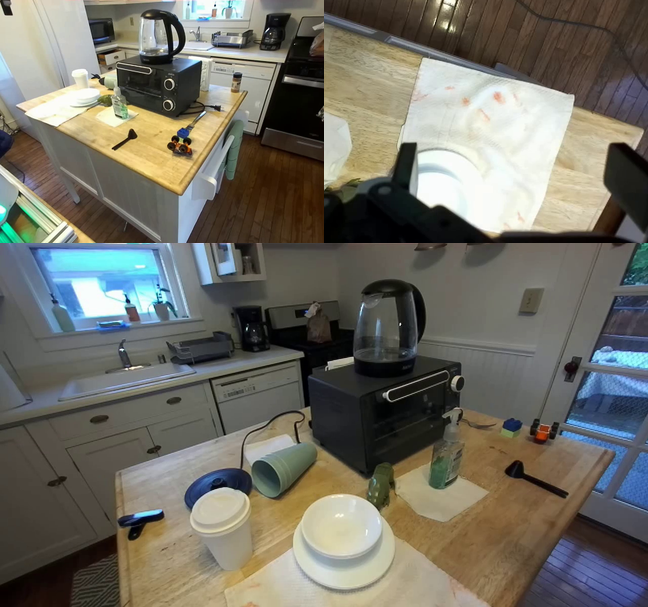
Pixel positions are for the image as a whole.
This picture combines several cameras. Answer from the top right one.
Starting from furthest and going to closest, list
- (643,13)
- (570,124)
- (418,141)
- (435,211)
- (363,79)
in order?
(643,13) > (570,124) > (418,141) > (363,79) > (435,211)

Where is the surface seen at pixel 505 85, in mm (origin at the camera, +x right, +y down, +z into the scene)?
(31, -58, 573)

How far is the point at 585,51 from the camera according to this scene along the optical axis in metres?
1.573

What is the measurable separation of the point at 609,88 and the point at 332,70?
4.513 ft

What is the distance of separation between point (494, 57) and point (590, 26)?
42.7 centimetres

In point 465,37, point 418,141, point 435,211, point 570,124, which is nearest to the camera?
point 435,211

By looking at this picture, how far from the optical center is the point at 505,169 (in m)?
0.621

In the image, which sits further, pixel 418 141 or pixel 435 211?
pixel 418 141

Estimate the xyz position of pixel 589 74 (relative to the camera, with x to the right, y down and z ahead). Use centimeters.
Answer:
(45.2, -20.9, 160.9)

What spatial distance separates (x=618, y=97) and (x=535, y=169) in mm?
1174

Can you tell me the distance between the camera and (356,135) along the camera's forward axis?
0.565m

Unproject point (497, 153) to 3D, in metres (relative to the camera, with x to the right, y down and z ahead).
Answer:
(0.018, 0.055, 0.607)

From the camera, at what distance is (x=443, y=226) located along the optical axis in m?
0.091

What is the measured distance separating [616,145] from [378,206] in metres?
0.105

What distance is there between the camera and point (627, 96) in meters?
1.679

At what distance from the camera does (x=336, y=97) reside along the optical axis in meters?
0.541

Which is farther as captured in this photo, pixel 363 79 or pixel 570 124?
pixel 570 124

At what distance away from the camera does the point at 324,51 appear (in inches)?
20.39

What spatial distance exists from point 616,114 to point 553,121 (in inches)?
46.78

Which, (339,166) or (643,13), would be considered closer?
(339,166)

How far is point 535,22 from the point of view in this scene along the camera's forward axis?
58.82 inches

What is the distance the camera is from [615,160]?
15.9 cm

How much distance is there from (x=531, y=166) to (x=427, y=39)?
3.162ft
